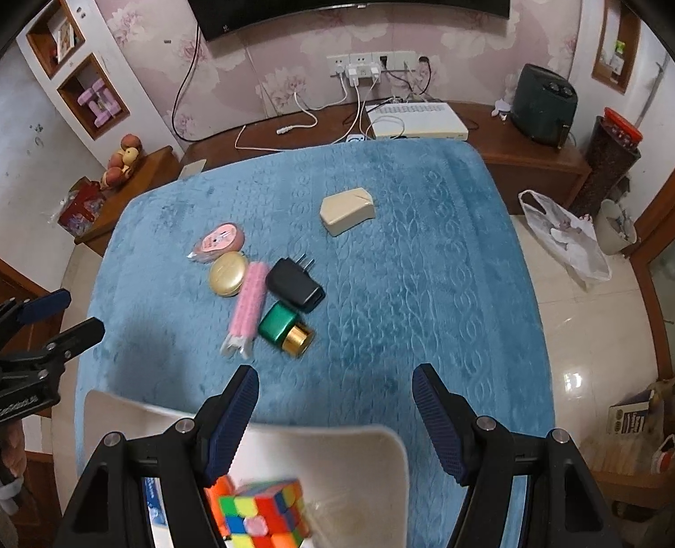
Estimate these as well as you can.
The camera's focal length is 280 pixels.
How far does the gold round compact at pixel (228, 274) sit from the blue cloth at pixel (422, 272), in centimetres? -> 20.8cm
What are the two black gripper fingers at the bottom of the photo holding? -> Nothing; they are open and empty.
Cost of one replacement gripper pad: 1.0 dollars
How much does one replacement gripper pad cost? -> 1.0 dollars
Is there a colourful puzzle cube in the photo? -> Yes, there is.
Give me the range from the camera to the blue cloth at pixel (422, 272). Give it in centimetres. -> 27.0cm
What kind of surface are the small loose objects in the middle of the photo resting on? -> They are resting on a table covered with a blue, textured cloth.
